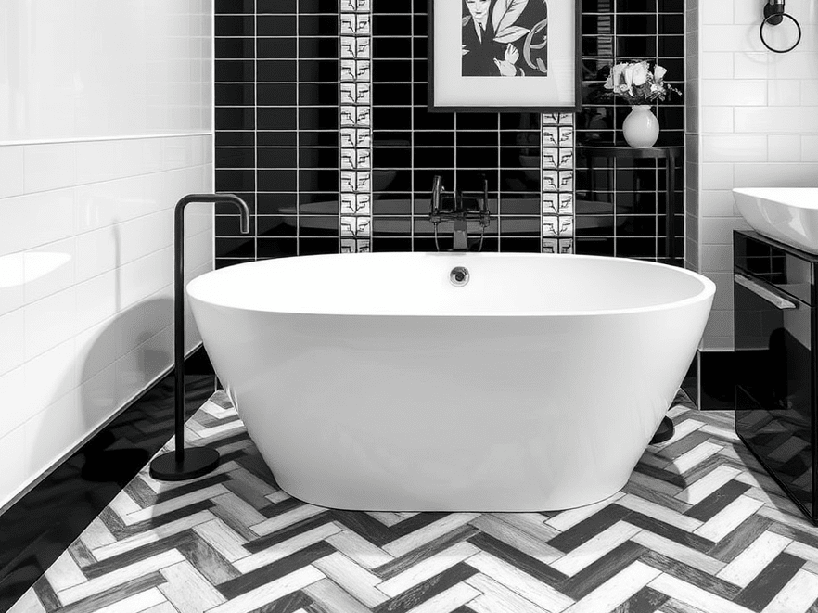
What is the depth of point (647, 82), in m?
3.213
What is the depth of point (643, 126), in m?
3.244
